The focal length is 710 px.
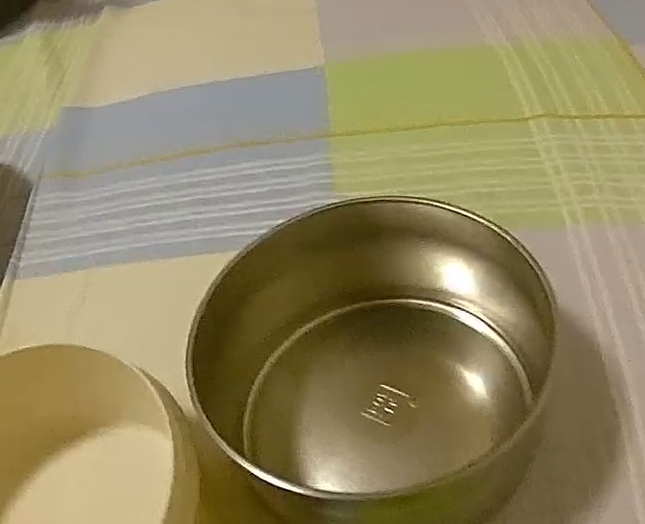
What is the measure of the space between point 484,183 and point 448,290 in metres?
0.076

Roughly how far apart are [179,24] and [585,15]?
0.899ft

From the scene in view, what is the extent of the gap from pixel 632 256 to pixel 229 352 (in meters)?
0.167

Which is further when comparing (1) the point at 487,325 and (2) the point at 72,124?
(2) the point at 72,124

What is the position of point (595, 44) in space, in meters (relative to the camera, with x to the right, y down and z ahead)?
(0.160, -0.129, 0.385)

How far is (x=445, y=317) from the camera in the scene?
0.268 m

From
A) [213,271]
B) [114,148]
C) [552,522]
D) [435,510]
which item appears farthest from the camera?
[114,148]

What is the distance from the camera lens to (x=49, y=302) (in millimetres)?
321

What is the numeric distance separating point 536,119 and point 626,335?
134 mm

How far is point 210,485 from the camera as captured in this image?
0.233 metres

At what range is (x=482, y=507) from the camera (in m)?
0.199

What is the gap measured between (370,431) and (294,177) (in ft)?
0.477

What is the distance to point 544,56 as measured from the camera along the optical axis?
0.383 m

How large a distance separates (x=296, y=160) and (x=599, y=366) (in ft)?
0.581

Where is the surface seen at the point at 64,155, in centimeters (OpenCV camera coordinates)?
(-14.9, -6.6, 40.6)

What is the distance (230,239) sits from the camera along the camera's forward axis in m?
0.325

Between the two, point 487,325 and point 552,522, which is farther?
point 487,325

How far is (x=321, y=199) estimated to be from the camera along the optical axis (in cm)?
33.2

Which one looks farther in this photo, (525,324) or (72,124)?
(72,124)

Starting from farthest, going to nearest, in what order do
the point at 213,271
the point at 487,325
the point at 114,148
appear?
the point at 114,148, the point at 213,271, the point at 487,325

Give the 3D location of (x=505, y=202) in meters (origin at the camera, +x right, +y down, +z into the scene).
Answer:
(0.080, -0.028, 0.310)

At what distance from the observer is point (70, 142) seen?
0.416m

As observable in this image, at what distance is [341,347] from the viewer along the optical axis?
0.877 feet
